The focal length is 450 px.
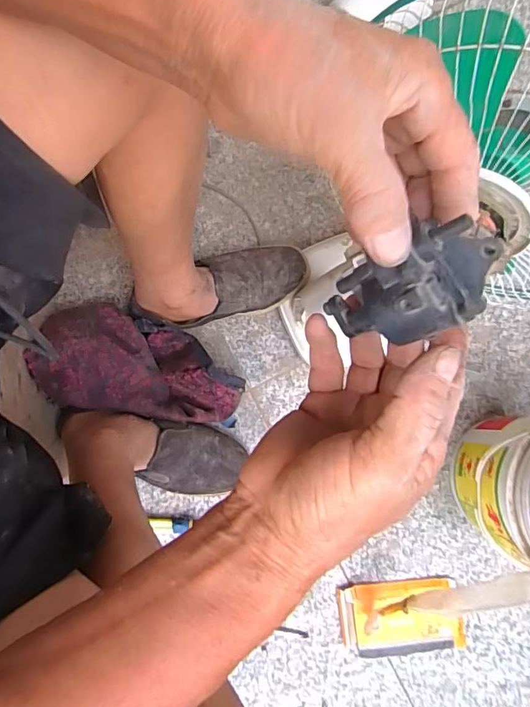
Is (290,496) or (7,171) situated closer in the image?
(290,496)

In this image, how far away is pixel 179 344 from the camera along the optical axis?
24.38 inches

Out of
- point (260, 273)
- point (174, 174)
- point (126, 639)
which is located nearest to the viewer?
point (126, 639)

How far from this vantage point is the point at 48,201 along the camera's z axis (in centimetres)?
31.2

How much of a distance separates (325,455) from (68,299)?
54.7 centimetres

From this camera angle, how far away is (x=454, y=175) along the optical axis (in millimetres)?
197

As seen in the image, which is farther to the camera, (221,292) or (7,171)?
(221,292)

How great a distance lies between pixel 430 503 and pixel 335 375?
1.615 feet

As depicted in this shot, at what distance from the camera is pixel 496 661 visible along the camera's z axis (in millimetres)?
661

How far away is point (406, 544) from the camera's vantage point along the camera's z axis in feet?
2.202

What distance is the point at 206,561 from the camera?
8.66 inches

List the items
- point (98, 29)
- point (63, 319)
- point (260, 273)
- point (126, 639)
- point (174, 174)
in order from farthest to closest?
point (260, 273) > point (63, 319) > point (174, 174) > point (126, 639) > point (98, 29)

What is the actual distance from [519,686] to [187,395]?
565mm

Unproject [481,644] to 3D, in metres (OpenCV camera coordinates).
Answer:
(0.273, 0.371, 0.662)

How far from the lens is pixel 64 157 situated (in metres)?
0.293

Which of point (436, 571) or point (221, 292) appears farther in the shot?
point (436, 571)

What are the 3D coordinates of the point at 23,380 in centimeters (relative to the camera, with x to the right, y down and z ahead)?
(-28.2, 2.8, 50.0)

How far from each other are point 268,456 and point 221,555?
0.166ft

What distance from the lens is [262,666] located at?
637 mm

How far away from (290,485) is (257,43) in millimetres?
179

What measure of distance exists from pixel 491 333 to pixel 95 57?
2.122 ft

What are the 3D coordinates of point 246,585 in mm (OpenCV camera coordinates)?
(-11, 101, 211)

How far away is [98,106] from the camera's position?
0.271m
